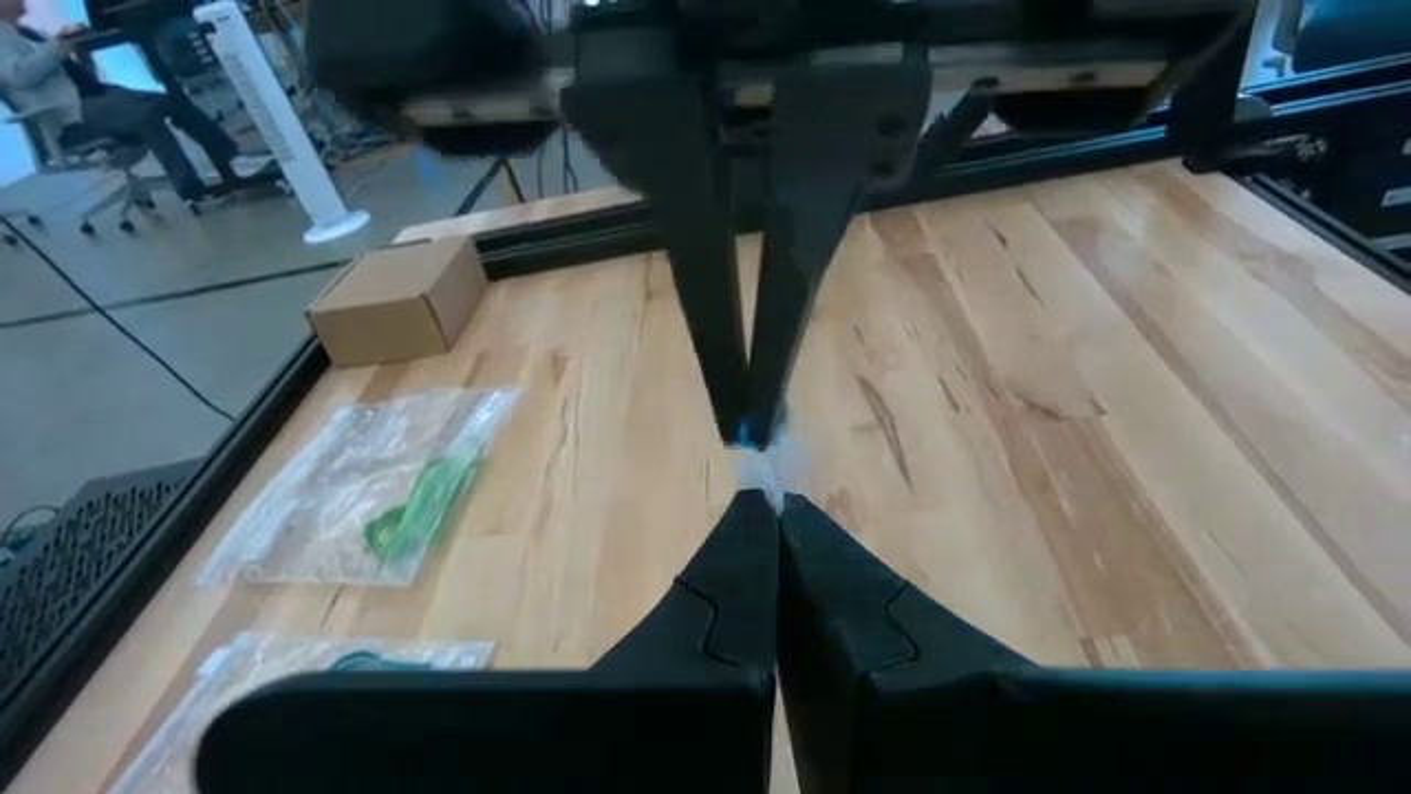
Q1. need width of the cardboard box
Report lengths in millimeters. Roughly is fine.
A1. 139 millimetres.

